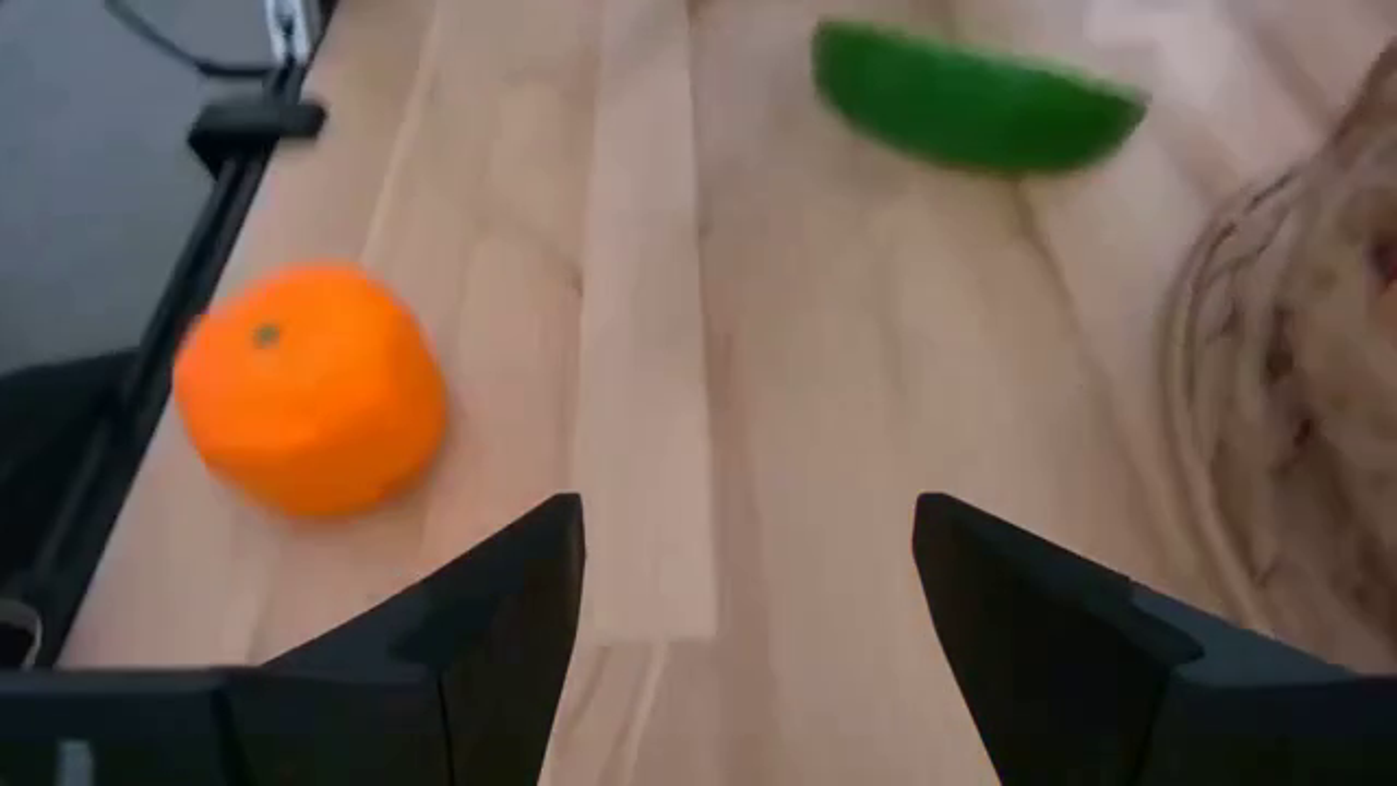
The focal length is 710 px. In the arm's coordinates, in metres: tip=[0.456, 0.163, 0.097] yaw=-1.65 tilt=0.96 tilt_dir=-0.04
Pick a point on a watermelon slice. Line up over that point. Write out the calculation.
Watermelon slice: at (976, 99)
Going straight down, the gripper lands at: (756, 682)
Error right in the picture ≈ 0.094 m
Error up in the picture ≈ 0.204 m
Picture right, in the arm's axes = (cos(yaw), sin(yaw)) = (cos(-1.65), sin(-1.65)) = (-0.079, -0.997)
Picture up, in the arm's axes = (-sin(yaw), cos(yaw)) = (0.997, -0.079)
Move = error right · picture right + error up · picture up = 0.094 · (-0.079, -0.997) + 0.204 · (0.997, -0.079) = (0.196, -0.110) m
New position = tip + move = (0.456, 0.163) + (0.196, -0.110) = (0.652, 0.053) m
Length of the move = √(0.196² + (-0.110)²) = 0.225 m
Lined up before moving (within 0.02 m)? 0.225 ≥ 0.02, so no
